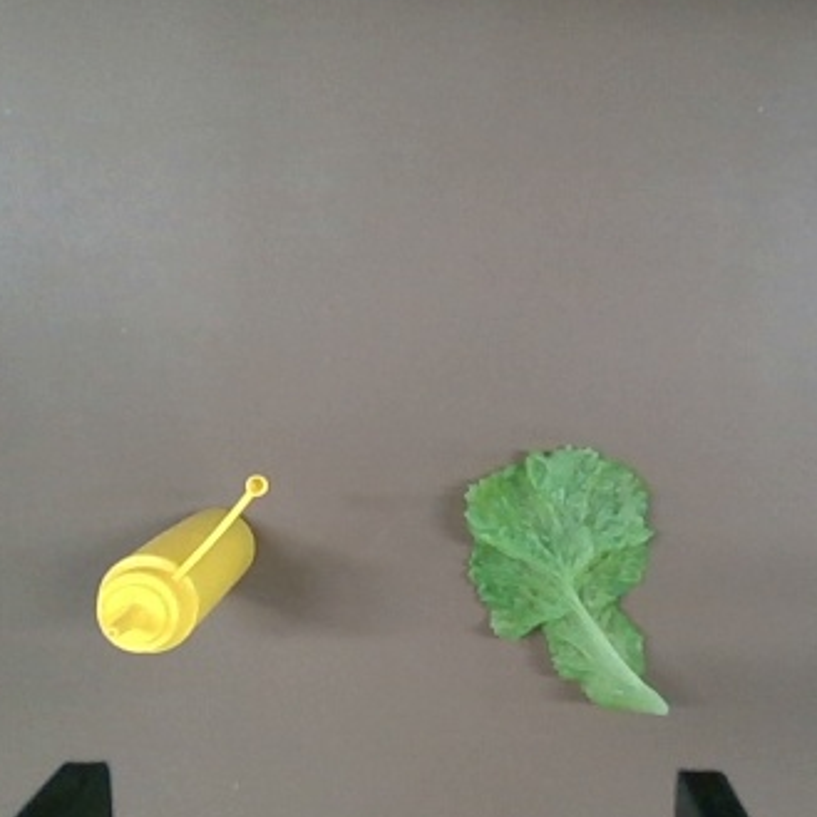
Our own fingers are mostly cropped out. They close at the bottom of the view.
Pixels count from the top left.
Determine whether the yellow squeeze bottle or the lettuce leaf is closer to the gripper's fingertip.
the yellow squeeze bottle

